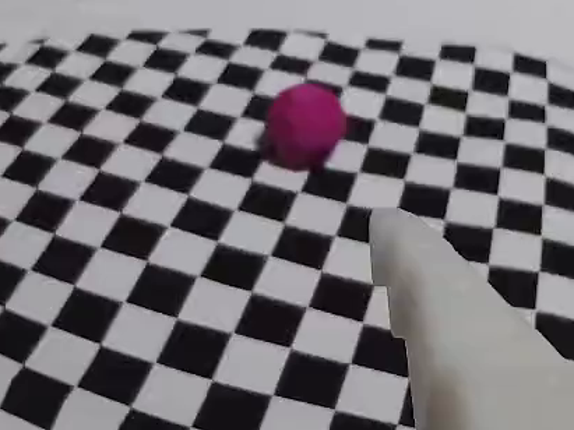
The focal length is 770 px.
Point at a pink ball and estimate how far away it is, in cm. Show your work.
Pixel: (305, 119)
Edges: (305, 84), (305, 168)
Size in pixels = 168 - 84 = 84 px
True size ≈ 3.5 cm
Depth = focal length × true size / size in pixels = 770 × 3.5 / 84 = 32.1 cm
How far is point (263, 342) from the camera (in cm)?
24.3
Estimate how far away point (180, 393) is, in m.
0.224
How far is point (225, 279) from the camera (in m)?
0.266
